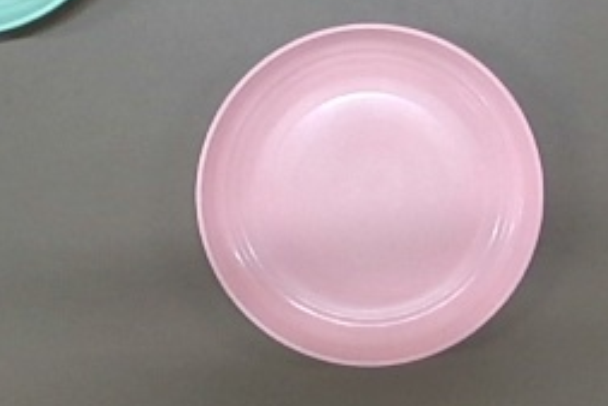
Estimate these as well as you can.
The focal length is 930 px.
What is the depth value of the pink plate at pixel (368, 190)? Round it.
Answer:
55cm
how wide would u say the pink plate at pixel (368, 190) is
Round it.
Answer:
20cm
